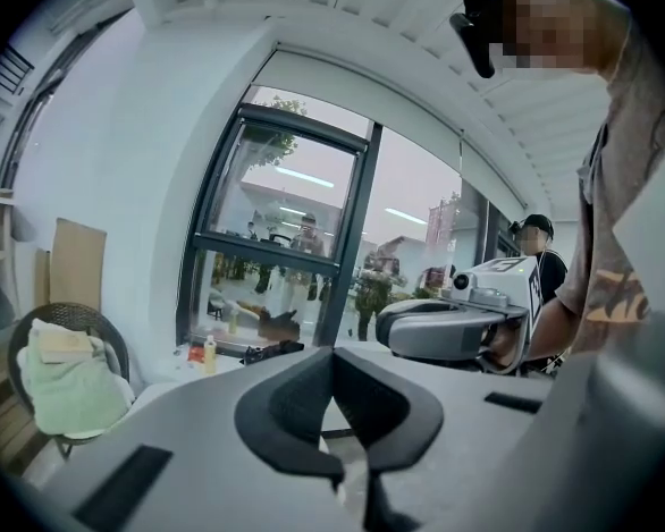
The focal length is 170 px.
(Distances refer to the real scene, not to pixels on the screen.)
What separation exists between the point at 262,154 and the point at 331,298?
3.226ft

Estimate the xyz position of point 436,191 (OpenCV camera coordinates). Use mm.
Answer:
(879, -635, 1253)

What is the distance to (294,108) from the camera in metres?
0.868

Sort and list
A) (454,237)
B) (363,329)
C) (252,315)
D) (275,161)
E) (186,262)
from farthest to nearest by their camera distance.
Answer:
(454,237)
(363,329)
(252,315)
(275,161)
(186,262)

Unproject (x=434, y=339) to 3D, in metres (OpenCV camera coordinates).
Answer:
(0.066, 0.048, 0.097)

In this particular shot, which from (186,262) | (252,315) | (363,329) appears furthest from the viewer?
(363,329)

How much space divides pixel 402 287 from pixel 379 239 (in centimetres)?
42.0

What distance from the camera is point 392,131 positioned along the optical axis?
1004 mm

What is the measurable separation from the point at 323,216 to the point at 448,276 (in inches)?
49.54

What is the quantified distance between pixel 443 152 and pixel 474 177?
502mm

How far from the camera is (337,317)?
102.1cm

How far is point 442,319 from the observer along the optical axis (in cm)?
9.8

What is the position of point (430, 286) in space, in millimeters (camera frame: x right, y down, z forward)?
(838, 176, 1343)

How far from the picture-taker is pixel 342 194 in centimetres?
103.3

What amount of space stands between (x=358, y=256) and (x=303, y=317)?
0.540 metres

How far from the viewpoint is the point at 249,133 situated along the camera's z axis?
2.758 feet

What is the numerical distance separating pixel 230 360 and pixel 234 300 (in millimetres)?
374

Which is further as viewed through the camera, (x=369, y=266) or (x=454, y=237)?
(x=454, y=237)

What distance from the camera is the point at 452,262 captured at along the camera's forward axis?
4.624 ft

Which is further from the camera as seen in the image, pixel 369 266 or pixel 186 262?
pixel 369 266

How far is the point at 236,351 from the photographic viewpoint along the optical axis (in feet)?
2.985

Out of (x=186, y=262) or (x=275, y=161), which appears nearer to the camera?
(x=186, y=262)

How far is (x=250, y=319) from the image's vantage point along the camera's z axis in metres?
1.037
